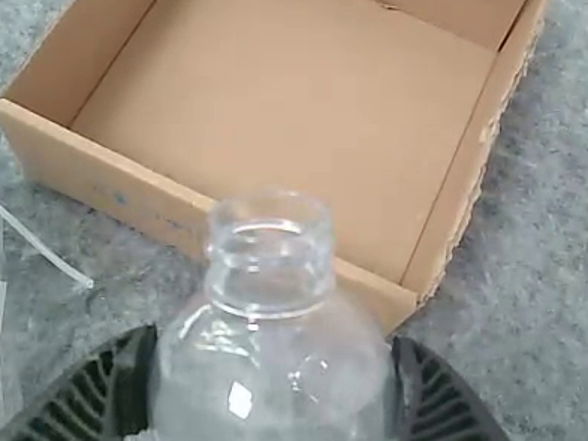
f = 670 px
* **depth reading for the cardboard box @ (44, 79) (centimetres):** 25.4
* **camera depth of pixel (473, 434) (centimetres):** 10.3
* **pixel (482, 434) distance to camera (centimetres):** 10.2
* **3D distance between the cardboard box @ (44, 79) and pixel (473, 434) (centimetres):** 21.3
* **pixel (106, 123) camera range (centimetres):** 29.3
